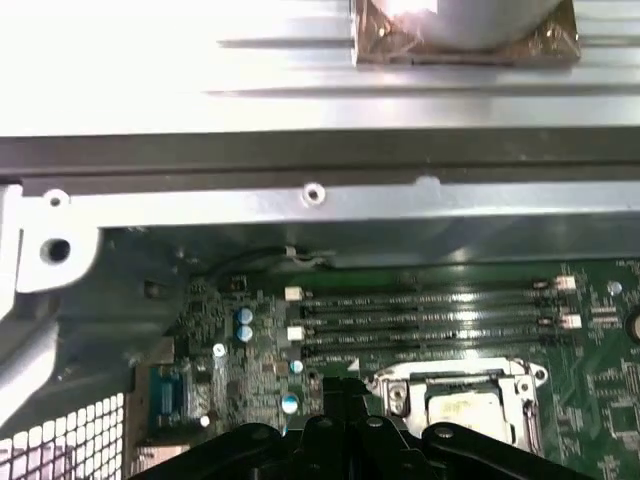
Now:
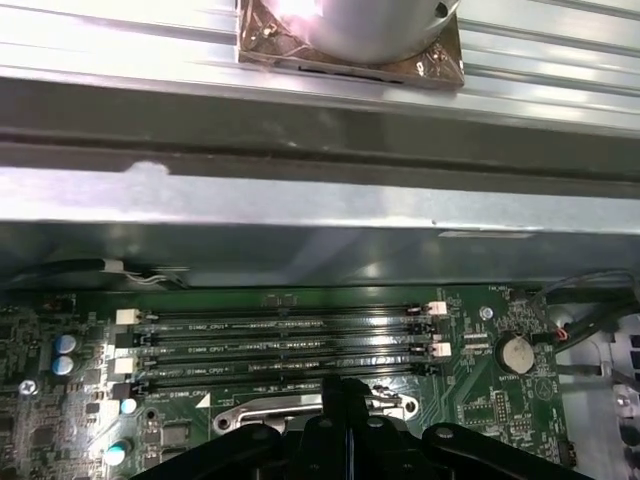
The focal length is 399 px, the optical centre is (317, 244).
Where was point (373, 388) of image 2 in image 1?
[503, 356]
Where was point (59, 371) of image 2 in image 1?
[243, 337]
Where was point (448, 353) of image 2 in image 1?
[578, 324]
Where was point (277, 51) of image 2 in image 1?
[392, 50]
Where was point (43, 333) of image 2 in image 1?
[225, 308]
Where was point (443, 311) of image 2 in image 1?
[572, 285]
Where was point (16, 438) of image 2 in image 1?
[214, 388]
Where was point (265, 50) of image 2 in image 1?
[381, 51]
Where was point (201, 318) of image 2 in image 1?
[348, 295]
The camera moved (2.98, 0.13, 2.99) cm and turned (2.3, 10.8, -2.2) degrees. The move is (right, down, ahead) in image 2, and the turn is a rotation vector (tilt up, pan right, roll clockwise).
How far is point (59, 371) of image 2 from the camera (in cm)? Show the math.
Same point in image 1: (243, 337)
Lens distortion: small
Without the rotation = (243, 337) rotated by (-2.3, -10.8, 2.2) degrees = (156, 355)
Disparity in x = 156 − 59 = 97 px
Pixels from centre = 156 − 317 = -161 px
Depth = (focal length × move right − pixels from centre × move ahead) ÷ disparity = (399 × 2.98 − (-161) × 2.99) ÷ 97 = (1189.02 − (-481.39)) ÷ 97 = 1670.41 ÷ 97 = 17.2 cm
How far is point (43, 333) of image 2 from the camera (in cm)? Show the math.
Same point in image 1: (225, 308)
Lens distortion: small
Without the rotation = (225, 308) rotated by (-2.3, -10.8, 2.2) degrees = (137, 324)
Disparity in x = 137 − 43 = 94 px
Pixels from centre = 137 − 317 = -180 px
Depth = (focal length × move right − pixels from centre × move ahead) ÷ disparity = (399 × 2.98 − (-180) × 2.99) ÷ 94 = (1189.02 − (-538.2)) ÷ 94 = 1727.22 ÷ 94 = 18.4 cm
